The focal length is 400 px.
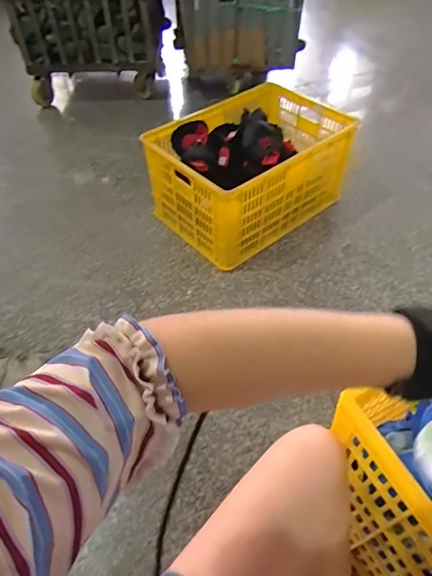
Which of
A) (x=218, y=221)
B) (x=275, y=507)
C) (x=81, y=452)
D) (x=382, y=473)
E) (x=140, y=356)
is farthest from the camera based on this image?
(x=218, y=221)

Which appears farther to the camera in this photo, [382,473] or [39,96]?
[39,96]

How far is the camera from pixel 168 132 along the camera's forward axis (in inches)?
50.40

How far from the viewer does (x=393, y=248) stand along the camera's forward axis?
4.453 feet

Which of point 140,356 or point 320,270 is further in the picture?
point 320,270

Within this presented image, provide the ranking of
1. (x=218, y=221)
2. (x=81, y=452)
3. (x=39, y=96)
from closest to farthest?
1. (x=81, y=452)
2. (x=218, y=221)
3. (x=39, y=96)

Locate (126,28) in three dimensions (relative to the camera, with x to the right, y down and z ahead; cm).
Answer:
(-39.6, -115.4, 179.4)

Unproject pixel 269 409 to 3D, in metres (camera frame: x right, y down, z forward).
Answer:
(0.129, 0.295, 0.977)

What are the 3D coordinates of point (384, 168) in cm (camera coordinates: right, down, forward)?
(72.2, -51.0, 172.7)

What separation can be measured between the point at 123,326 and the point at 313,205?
49.06 inches

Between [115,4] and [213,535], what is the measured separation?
79.77 inches

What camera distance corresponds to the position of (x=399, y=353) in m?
0.244

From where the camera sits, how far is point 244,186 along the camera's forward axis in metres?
1.089

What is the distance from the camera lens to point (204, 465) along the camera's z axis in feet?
2.938

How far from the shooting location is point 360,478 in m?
0.624

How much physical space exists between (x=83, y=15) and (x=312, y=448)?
1.909 metres

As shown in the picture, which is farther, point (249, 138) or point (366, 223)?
point (366, 223)

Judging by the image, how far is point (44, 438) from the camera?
0.205m

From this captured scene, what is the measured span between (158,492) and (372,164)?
1.541 metres

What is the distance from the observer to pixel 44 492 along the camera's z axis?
19.6cm

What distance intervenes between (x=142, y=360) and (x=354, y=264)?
1176 mm

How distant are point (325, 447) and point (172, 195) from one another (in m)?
0.949

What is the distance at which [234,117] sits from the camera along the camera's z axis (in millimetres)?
1453
